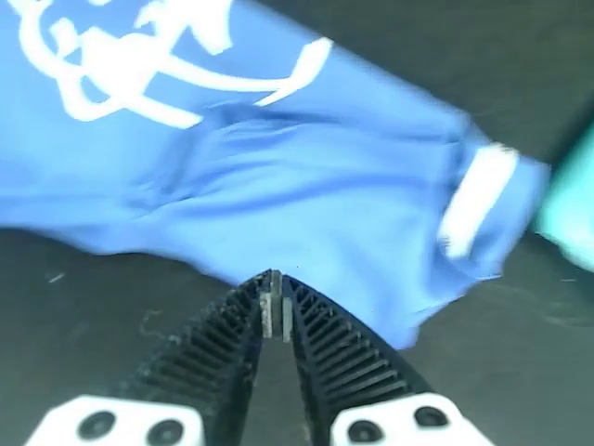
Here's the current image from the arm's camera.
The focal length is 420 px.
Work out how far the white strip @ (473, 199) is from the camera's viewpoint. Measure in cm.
Approximately 19.9cm
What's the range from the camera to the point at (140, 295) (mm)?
Approximately 230mm
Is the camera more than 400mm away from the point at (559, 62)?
Nope
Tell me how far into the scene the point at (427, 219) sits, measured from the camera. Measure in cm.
Approximately 20.4cm
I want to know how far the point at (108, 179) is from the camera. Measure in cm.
Approximately 19.9cm
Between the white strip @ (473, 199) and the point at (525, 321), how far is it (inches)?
Approximately 3.3in
